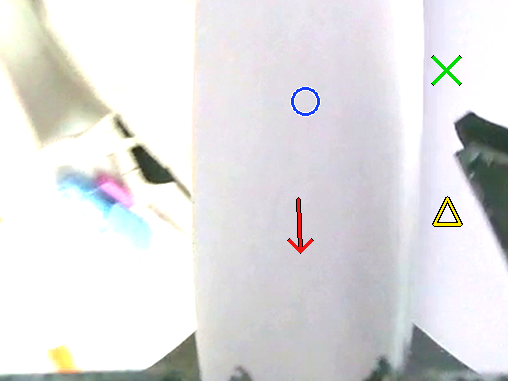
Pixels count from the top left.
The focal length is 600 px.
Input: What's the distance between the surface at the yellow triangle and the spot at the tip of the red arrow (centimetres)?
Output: approx 90.4 cm
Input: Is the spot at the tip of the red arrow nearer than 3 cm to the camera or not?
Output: no
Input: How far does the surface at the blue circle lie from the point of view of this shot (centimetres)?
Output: 6.3 cm.
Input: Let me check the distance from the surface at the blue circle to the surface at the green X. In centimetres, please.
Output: I get 94.7 cm.
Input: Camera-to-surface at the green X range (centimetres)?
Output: Its depth is about 93.9 cm.
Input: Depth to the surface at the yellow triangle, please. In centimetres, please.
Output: Its depth is about 91.5 cm.
